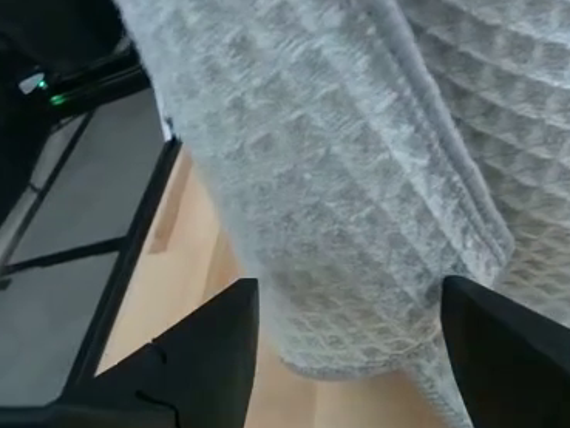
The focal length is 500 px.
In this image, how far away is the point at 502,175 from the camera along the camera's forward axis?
11.2 cm

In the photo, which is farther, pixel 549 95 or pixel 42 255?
pixel 42 255

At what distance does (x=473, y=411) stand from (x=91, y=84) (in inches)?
22.63

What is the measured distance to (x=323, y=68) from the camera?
0.094m

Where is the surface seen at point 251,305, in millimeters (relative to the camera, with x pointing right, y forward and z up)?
(-6, 94, -17)

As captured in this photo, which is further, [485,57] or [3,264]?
[3,264]

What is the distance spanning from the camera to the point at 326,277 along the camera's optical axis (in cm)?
11.7

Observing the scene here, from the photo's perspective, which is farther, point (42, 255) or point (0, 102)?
point (42, 255)

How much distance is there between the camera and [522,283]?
12.9 centimetres

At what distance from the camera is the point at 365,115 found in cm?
9.7

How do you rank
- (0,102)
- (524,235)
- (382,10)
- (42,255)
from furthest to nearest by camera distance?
(42,255) > (0,102) > (524,235) > (382,10)

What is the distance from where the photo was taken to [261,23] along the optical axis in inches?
3.66

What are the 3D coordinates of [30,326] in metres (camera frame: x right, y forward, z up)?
(-0.900, 1.820, -0.400)

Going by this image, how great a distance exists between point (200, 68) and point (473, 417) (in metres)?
0.085

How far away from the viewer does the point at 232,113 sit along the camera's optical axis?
0.341 feet

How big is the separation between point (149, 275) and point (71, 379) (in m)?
0.074

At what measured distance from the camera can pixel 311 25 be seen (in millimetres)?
91

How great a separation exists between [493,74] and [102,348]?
275 millimetres

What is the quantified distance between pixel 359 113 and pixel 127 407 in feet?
0.213

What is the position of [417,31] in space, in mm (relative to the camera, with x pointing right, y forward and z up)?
(27, 102, 37)

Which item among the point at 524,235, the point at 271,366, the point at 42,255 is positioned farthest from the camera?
the point at 42,255

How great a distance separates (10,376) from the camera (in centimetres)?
168.9

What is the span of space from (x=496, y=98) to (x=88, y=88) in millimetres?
550
